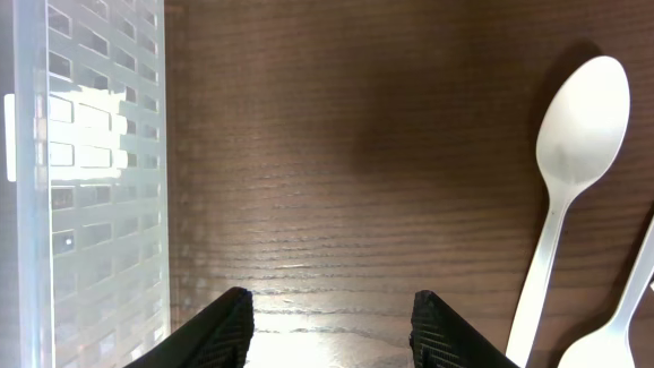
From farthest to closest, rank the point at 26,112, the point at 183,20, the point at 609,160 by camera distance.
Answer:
1. the point at 183,20
2. the point at 609,160
3. the point at 26,112

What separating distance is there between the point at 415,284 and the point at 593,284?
0.288 feet

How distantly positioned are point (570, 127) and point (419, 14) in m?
0.090

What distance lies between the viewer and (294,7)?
18.5 centimetres

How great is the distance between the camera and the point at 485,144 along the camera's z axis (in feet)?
0.593

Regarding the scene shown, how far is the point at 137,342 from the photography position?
154mm

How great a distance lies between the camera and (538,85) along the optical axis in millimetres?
179

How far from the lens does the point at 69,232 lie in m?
0.112

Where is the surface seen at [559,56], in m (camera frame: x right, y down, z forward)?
(0.114, -0.063, 0.178)

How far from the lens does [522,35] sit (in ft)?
0.585

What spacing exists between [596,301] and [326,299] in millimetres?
135

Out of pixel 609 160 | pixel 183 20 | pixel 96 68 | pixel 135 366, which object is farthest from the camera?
pixel 183 20

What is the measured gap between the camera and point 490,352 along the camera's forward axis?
6.5cm

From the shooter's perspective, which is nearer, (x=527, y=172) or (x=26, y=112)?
(x=26, y=112)

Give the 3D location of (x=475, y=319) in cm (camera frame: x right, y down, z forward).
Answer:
(7.5, 6.8, 18.3)

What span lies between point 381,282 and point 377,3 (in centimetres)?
14.0

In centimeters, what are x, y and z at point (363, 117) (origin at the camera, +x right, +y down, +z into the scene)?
(1.8, -3.3, 18.4)

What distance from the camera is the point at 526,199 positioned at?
18.0 centimetres

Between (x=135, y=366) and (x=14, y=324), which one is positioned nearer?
(x=135, y=366)

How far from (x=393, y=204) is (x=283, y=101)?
7.6 centimetres

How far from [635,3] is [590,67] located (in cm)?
4.7

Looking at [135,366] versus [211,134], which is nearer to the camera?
[135,366]

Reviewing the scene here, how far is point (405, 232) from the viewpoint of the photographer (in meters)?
0.184
